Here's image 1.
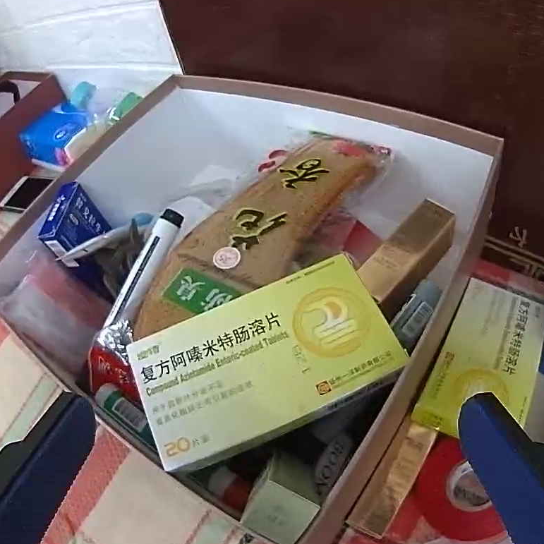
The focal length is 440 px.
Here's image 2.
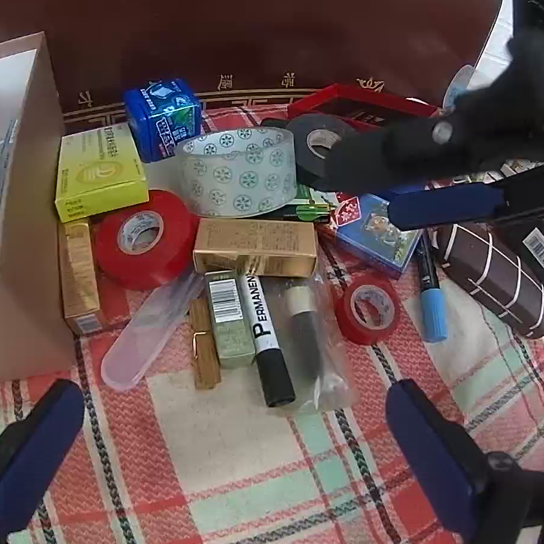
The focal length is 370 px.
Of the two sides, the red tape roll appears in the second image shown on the left.
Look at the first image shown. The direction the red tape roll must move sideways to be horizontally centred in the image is left.
